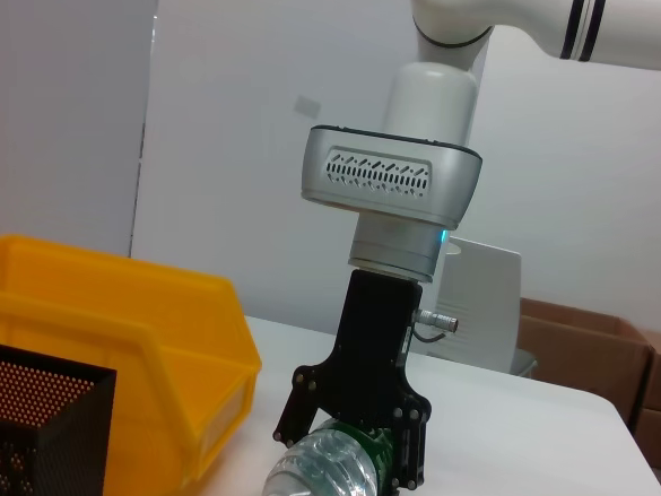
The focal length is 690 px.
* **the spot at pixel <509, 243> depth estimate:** 2.73 m
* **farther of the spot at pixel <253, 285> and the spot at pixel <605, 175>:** the spot at pixel <605, 175>
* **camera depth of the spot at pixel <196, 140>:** 0.86 m
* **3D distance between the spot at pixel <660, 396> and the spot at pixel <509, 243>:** 0.75 m
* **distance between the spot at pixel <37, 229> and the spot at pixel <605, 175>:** 2.35 m
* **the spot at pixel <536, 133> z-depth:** 2.62 m
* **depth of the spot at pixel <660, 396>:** 2.46 m
